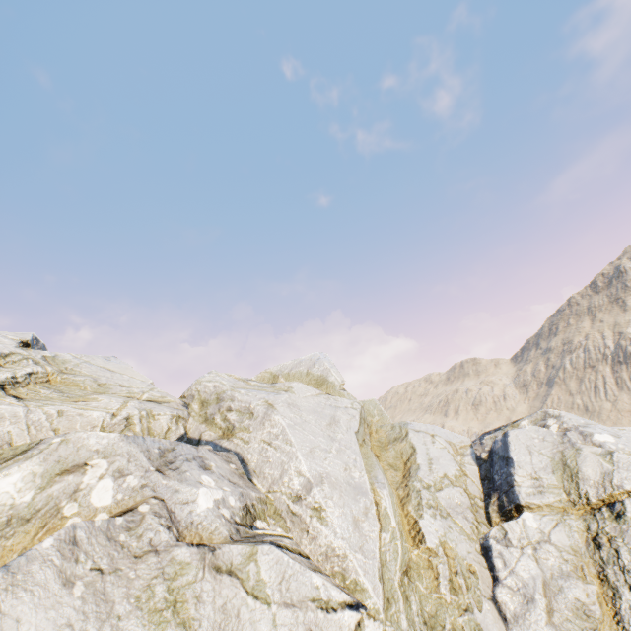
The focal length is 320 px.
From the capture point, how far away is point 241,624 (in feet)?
19.2

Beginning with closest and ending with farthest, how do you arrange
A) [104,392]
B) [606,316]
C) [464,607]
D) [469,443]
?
1. [464,607]
2. [104,392]
3. [469,443]
4. [606,316]

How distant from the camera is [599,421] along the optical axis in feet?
171

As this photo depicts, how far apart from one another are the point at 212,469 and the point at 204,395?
4.19 m

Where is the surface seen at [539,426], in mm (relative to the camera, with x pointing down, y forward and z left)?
(4293, 12211, -8681)

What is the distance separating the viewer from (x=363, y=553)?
738cm

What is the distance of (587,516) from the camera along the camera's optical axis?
869 cm

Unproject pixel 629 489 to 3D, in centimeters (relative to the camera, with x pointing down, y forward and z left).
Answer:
(468, 848, -844)

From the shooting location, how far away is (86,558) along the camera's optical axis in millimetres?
5883

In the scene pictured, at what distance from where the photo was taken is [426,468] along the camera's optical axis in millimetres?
11461

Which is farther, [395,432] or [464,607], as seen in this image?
[395,432]

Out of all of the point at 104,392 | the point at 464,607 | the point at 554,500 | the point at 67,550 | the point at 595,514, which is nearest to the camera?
the point at 67,550

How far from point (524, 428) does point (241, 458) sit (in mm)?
10290

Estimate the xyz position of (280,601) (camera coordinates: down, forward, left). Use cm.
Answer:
(568, 625, 69)

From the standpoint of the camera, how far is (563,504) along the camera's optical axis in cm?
926

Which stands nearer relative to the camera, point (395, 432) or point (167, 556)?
point (167, 556)

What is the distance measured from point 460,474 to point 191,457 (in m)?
9.66

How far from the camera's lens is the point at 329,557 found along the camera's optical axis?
720cm

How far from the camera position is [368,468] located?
10.6 m

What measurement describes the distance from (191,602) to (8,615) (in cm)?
276

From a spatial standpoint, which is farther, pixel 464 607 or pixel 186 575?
pixel 464 607

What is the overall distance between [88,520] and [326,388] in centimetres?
934

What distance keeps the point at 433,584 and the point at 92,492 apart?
8552 millimetres
